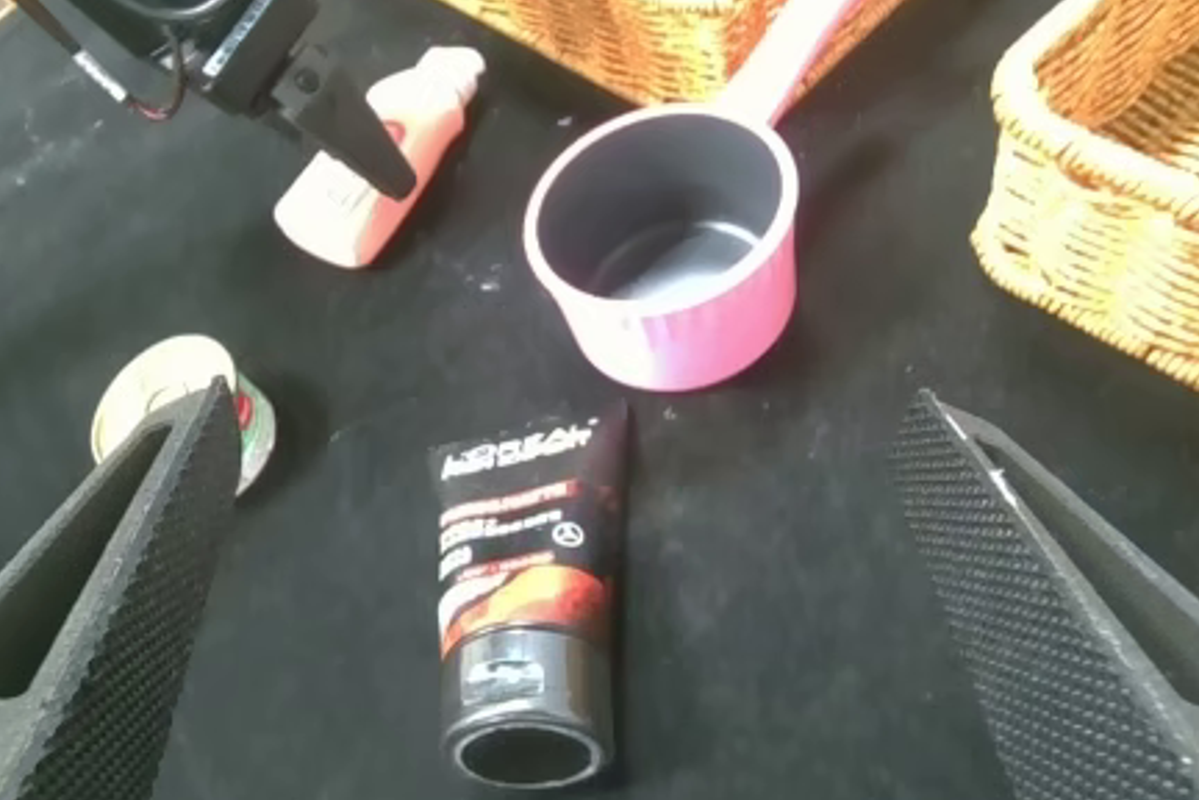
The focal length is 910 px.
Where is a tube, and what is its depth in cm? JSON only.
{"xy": [534, 479], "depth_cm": 30.0}
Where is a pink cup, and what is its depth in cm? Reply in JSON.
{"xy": [661, 204], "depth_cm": 34.4}
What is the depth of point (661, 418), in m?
0.316
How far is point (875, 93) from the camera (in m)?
0.350
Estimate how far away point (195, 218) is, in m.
0.465
